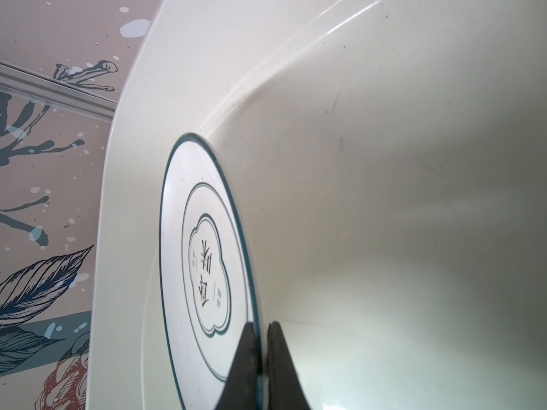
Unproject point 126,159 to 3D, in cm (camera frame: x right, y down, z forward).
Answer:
(-15.4, -4.5, 23.2)

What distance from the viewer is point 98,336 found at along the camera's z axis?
0.660 ft

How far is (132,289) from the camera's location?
8.91 inches

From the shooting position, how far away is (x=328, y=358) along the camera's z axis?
141 millimetres

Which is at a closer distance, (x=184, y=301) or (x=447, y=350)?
(x=447, y=350)

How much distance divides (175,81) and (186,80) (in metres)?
0.01

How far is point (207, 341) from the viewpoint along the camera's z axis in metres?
0.16

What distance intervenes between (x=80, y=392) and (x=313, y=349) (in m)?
0.65

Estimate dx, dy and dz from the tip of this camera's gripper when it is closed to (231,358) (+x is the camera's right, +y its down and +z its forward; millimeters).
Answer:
(-19, 35, 40)

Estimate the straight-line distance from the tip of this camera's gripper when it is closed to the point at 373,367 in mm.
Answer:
71

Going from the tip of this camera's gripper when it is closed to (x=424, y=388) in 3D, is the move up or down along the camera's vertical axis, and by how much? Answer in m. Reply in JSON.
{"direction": "down", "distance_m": 0.029}

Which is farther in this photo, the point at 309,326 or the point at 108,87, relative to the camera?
the point at 108,87

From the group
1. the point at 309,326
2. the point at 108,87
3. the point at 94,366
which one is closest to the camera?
the point at 309,326

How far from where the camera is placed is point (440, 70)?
11.1 centimetres

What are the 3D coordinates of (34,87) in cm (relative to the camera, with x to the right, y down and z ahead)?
(-50.9, -23.4, 45.7)

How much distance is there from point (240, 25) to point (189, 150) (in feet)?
0.28

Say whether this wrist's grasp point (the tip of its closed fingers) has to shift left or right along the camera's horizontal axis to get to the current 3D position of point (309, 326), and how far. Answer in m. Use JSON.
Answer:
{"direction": "right", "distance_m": 0.029}

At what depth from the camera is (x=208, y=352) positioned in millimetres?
154

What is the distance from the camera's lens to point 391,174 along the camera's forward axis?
0.407 feet

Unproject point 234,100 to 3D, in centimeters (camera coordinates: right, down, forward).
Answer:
(-3.7, -9.0, 20.9)

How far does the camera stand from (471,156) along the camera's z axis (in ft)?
0.34

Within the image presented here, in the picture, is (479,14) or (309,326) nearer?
(479,14)

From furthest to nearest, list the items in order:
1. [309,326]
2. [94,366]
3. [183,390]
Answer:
[94,366] > [183,390] > [309,326]

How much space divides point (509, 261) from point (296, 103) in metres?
0.14

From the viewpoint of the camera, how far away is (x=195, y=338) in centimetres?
16.7

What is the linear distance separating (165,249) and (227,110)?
135 millimetres
